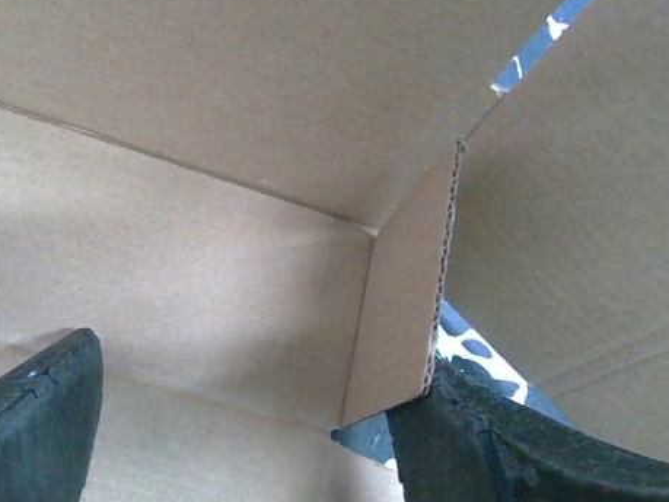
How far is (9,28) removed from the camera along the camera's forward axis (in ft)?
0.413

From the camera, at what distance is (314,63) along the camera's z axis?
127 millimetres

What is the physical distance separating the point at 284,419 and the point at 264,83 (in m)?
0.078

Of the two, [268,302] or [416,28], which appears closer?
[416,28]

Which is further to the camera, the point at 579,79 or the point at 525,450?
the point at 579,79

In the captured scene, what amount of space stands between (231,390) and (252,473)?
0.78 inches

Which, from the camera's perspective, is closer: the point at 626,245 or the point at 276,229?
the point at 626,245

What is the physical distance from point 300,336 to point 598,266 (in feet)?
0.225

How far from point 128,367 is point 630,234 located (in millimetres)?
110

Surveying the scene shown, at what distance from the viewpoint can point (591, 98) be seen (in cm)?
12.0

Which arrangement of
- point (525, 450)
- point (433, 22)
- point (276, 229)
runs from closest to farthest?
1. point (525, 450)
2. point (433, 22)
3. point (276, 229)

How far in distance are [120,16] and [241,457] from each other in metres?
0.099

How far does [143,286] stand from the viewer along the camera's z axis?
149 mm

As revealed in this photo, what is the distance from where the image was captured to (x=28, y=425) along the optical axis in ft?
0.308

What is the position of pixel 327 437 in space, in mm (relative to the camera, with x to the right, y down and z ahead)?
(-2, 45, 153)

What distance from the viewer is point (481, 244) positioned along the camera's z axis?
15.2cm

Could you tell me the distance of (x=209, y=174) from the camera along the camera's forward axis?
6.46 inches

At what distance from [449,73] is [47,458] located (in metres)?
0.102

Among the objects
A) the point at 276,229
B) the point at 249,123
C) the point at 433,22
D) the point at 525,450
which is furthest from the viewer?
the point at 276,229

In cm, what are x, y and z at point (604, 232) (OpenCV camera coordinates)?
(5.2, -0.3, 13.2)

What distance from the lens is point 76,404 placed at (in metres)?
0.120

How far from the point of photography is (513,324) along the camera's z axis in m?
0.159

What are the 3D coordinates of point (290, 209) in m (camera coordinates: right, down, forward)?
(-0.012, -0.011, 0.170)
